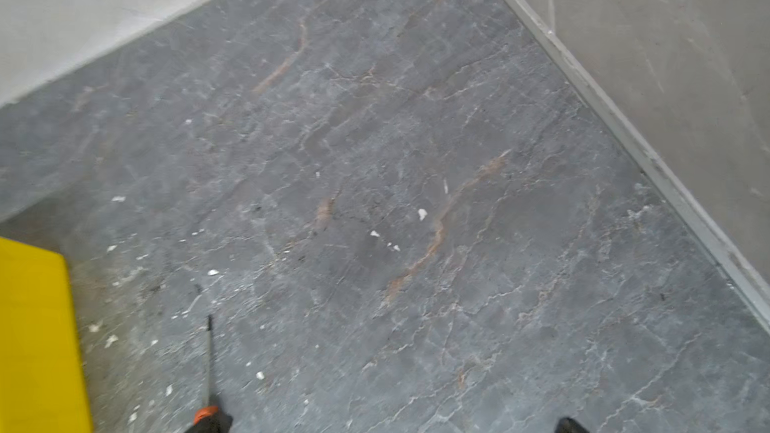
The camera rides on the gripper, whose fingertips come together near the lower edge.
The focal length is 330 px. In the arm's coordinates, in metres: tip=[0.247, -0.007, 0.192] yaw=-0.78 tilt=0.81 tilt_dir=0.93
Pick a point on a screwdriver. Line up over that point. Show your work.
Screwdriver: pixel (210, 354)
Going straight down, the gripper lands at: (420, 386)
Gap right in the picture ≈ -0.185 m
Gap up in the picture ≈ 0.025 m
Picture right, in the arm's axes = (cos(yaw), sin(yaw)) = (cos(-0.78), sin(-0.78)) = (0.711, -0.703)
Picture up, in the arm's axes = (-sin(yaw), cos(yaw)) = (0.703, 0.711)
Move = gap right × picture right + gap up × picture up = -0.185 × (0.711, -0.703) + 0.025 × (0.703, 0.711) = (-0.114, 0.148) m
Target = tip + move = (0.247, -0.007) + (-0.114, 0.148) = (0.133, 0.141) m
Distance to move = √((-0.114)² + 0.148²) = 0.187 m
Lined up before moving (within 0.02 m)? 0.187 ≥ 0.02, so no
